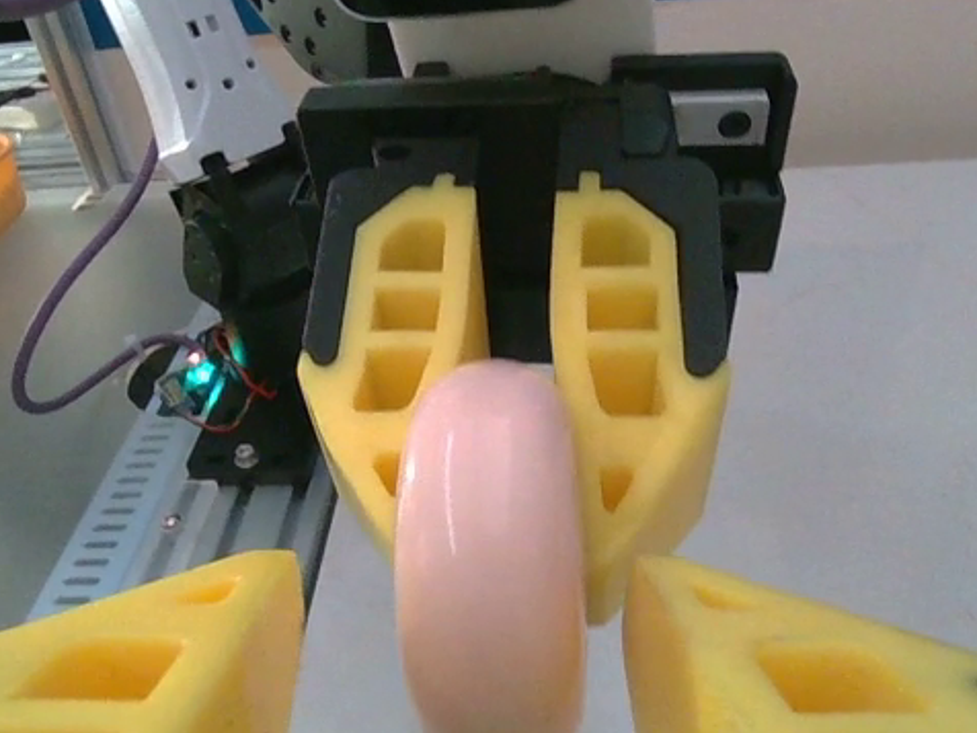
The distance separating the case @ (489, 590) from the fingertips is 2 centimeters.
